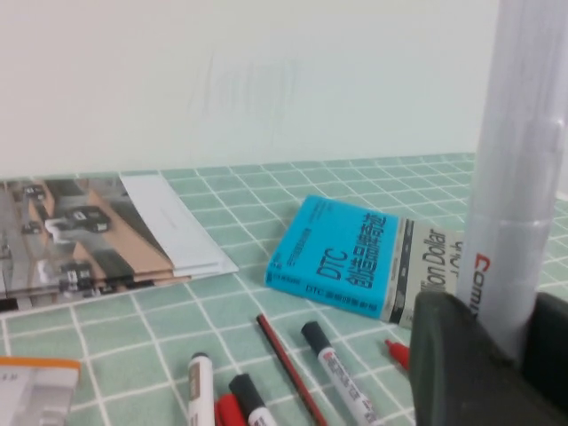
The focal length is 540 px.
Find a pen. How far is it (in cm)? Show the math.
Location: (201, 398)
Endpoints: (190, 389), (213, 389)
Apparent size = 213 - 190 = 23 px
Real size: about 1.3 cm
Distance from the camera = focal length * real size / apparent size = 540 * 1.3 / 23 = 30.5 cm
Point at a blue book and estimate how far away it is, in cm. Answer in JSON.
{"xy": [346, 256], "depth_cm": 46.7}
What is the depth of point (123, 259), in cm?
42.9
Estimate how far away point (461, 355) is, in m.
0.08
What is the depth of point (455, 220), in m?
0.62
